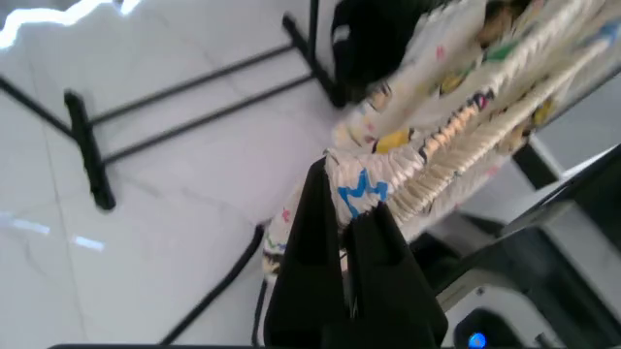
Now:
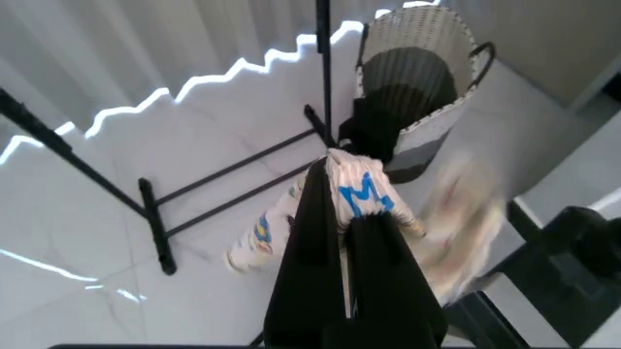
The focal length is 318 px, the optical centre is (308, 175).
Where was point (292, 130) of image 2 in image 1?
[267, 45]
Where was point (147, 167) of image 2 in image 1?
[78, 81]
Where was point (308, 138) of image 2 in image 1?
[286, 54]
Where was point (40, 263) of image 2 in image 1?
out of view
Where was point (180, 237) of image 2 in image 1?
[121, 166]
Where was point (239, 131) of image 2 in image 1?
[199, 41]
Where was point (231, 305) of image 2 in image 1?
[185, 249]
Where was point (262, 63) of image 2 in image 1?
out of view
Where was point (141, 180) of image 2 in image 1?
[67, 94]
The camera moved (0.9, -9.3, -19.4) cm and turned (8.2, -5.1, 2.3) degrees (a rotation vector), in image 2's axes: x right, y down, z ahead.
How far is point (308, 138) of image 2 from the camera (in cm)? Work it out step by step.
In image 1: (286, 54)
Lens distortion: small
With the camera's turn undone = (286, 54) rotated by (-8.2, 5.1, -2.3) degrees = (311, 104)
Disparity in y = 104 − 138 = -34 px
Pixels from centre = 104 − 175 = -71 px
Depth = (focal length × move down − pixels from centre × move ahead) ÷ disparity = (318 × (-9.3) − (-71) × (-19.4)) ÷ (-34) = (-2957.4 − 1377.4) ÷ (-34) = -4334.8 ÷ (-34) = 127.5 cm
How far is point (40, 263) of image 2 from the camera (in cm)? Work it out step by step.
In image 1: out of view, so can't triangulate
Depth by eye ≈ 107.3 cm
